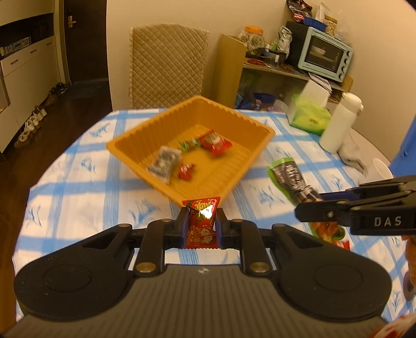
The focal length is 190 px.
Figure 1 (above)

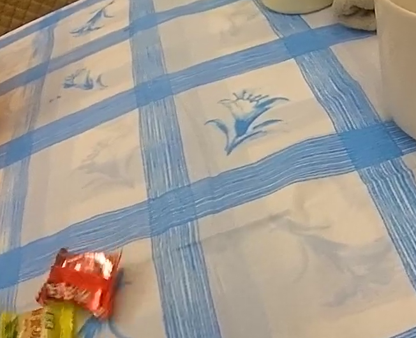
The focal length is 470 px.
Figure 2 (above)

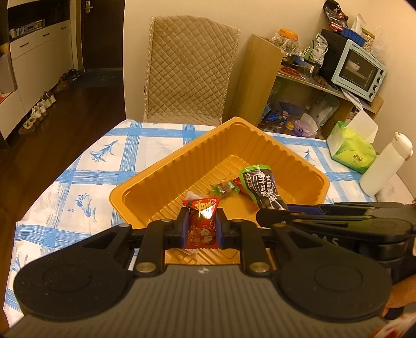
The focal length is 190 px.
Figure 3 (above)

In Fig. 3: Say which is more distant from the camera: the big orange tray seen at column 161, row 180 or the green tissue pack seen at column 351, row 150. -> green tissue pack
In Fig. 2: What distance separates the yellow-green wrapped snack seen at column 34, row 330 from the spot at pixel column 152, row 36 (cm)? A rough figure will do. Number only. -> 27
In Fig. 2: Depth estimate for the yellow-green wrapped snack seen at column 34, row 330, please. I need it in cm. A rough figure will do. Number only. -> 21
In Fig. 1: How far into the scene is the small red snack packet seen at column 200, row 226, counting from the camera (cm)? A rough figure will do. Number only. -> 14
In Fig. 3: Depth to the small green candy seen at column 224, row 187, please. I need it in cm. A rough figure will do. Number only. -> 30
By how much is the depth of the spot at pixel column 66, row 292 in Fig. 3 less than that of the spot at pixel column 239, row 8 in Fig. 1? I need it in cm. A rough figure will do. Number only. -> 89
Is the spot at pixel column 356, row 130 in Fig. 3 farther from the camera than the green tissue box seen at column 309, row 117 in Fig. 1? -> Nope
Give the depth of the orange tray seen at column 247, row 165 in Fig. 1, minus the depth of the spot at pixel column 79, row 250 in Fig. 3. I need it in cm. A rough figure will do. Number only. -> 24
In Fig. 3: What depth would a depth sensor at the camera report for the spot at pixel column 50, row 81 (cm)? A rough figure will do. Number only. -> 160
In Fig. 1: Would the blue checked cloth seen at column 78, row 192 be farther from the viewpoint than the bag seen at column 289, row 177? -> Yep
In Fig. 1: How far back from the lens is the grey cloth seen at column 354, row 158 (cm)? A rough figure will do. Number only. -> 44
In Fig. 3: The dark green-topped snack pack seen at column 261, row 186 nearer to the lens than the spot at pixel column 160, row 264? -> Nope
